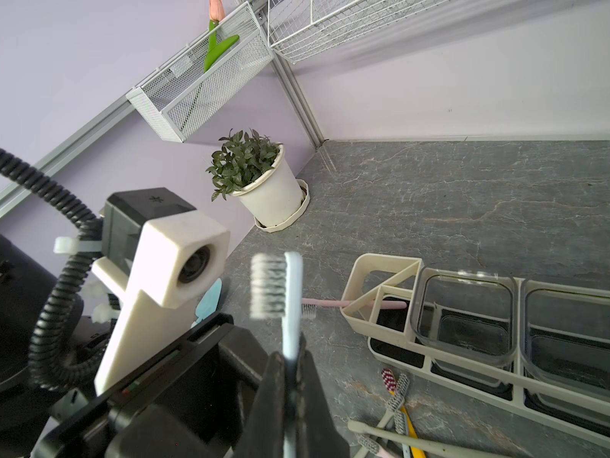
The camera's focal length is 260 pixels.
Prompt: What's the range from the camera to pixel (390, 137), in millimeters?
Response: I'd estimate 655 mm.

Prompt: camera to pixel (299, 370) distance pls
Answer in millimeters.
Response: That's 81 mm.

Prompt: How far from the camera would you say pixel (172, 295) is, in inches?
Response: Somewhere near 3.6 in.

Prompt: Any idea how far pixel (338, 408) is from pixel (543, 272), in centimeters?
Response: My estimate is 29.1 cm.

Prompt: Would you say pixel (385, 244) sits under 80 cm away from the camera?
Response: yes

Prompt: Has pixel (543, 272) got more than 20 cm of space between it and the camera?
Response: yes

